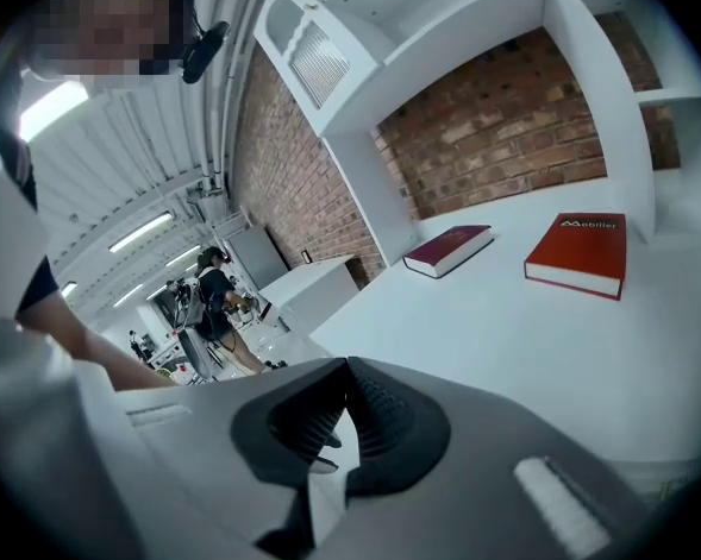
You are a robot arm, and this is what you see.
Question: How far back from the darker red book near (449, 250) is the surface at (293, 271) along the optical axis?
Answer: 1.48 m

Question: Tell me the distance between the camera and the surface at (254, 218).
Answer: 2.44 m

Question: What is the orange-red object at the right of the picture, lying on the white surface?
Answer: A book

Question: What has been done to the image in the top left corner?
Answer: It has been pixelated

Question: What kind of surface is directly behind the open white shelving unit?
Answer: A brick wall

